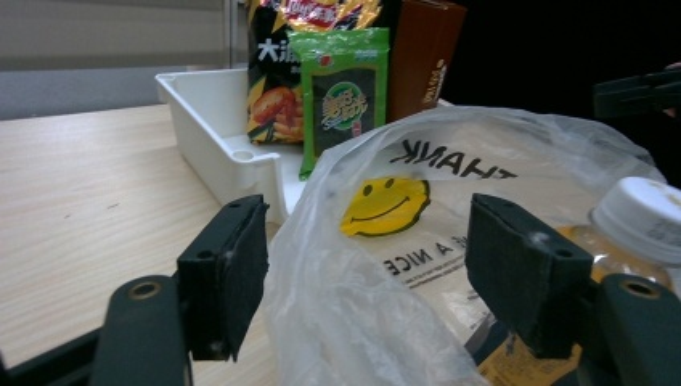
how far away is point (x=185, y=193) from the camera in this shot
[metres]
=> approx. 0.339 metres
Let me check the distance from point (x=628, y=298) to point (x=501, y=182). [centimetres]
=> approx. 27.5 centimetres
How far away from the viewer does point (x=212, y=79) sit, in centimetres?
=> approx. 39.5 centimetres
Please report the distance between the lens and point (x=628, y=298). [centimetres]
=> approx. 5.9 centimetres
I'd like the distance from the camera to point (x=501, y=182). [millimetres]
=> approx. 315 millimetres
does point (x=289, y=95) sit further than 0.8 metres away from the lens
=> no
